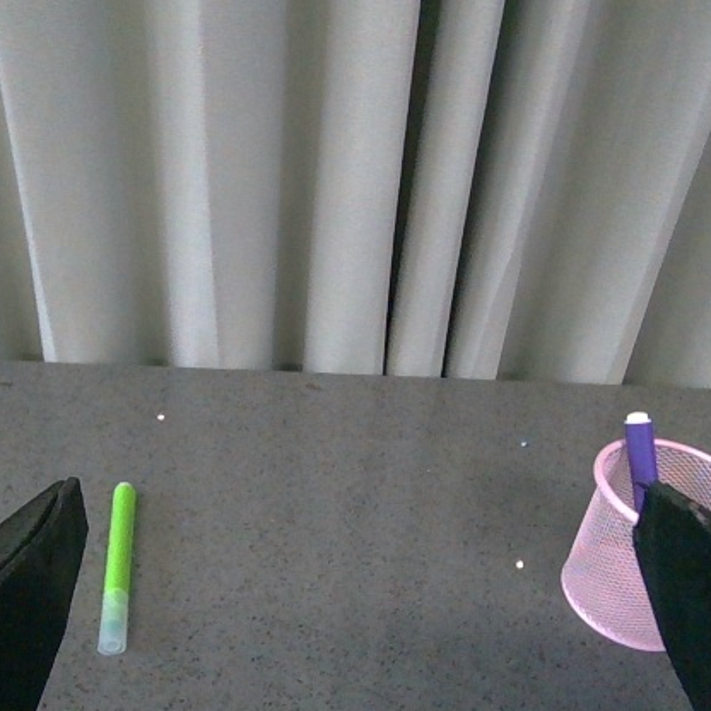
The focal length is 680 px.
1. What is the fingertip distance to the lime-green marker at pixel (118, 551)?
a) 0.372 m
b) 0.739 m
a
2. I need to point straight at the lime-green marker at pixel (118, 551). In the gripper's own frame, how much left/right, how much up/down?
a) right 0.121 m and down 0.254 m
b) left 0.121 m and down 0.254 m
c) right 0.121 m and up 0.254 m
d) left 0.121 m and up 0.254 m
b
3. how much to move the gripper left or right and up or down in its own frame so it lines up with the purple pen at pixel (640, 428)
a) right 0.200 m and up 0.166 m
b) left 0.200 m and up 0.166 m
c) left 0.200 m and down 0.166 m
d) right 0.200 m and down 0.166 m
d
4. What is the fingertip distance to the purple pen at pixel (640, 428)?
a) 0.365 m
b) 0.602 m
a
